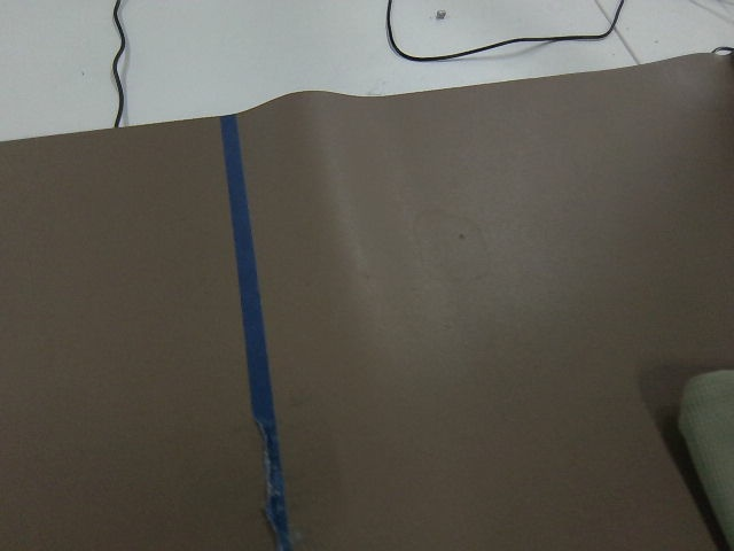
- Find the distance between the spot at (287, 250) and the camera. Roughly is fine.
- Approximately 29 centimetres.
- The spot at (418, 251) and the spot at (151, 394): distance? Roughly is fine.
- Approximately 15 centimetres.
- distance the spot at (96, 254) and the spot at (431, 452)
Roughly is fine.
- Just about 20 centimetres.
- From this vantage point, how far off is the spot at (389, 270)? Roughly is fine.
- It's 29 centimetres away.
